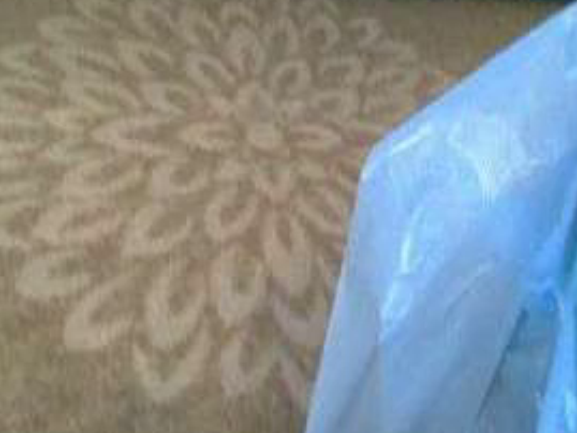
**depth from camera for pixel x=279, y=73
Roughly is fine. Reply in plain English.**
In this image, the depth of pixel x=279, y=73 is roughly 66 centimetres.

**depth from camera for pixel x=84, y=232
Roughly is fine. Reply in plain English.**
In this image, the depth of pixel x=84, y=232 is roughly 49 centimetres.

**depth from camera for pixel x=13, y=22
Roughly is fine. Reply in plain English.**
In this image, the depth of pixel x=13, y=22 is roughly 64 centimetres.

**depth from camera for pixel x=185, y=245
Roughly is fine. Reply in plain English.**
In this image, the depth of pixel x=185, y=245 is roughly 50 centimetres.

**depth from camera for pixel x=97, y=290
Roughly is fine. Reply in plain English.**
In this image, the depth of pixel x=97, y=290 is roughly 46 centimetres.

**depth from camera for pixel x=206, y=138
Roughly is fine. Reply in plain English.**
In this image, the depth of pixel x=206, y=138 is roughly 58 centimetres.

